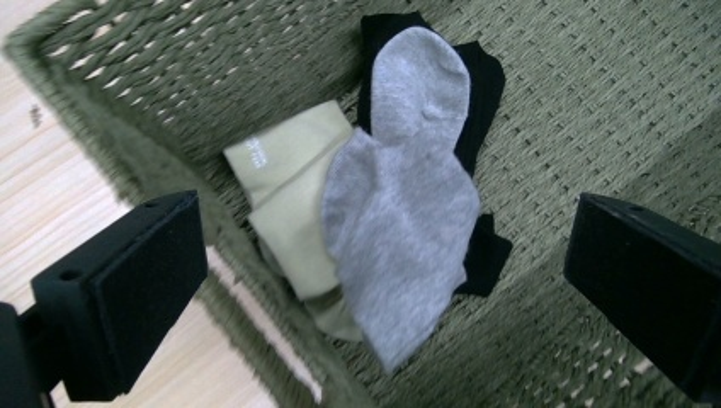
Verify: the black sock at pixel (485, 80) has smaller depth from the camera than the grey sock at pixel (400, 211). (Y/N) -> N
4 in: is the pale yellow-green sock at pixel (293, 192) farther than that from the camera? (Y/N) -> Y
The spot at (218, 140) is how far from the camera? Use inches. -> about 9.4 in
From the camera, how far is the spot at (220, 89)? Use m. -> about 0.225 m
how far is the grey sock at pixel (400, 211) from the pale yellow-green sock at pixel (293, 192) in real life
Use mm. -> about 67 mm
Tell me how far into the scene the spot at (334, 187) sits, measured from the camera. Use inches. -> about 7.8 in
